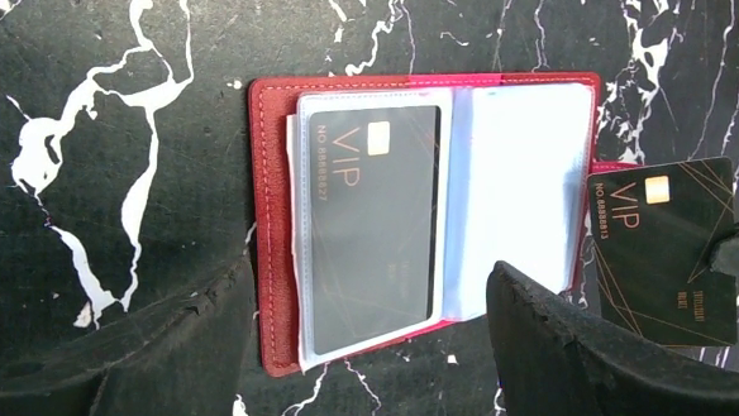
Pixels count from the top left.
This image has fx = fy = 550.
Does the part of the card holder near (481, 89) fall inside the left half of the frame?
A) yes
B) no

B

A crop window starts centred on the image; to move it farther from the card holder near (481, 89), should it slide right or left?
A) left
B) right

A

